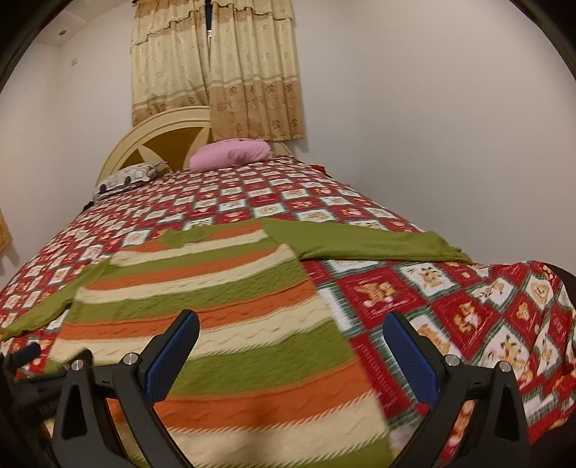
**Checking: how far is the spot at (x=428, y=205) from my camera right now? Round it.**
121 centimeters

**Could you estimate how far the spot at (x=292, y=151) is from the camera? Round it.**
184 centimeters

**Estimate depth: the spot at (x=379, y=301). Round it.**
25 centimeters

**Say the depth of the spot at (x=162, y=83). Round it.**
122 centimeters

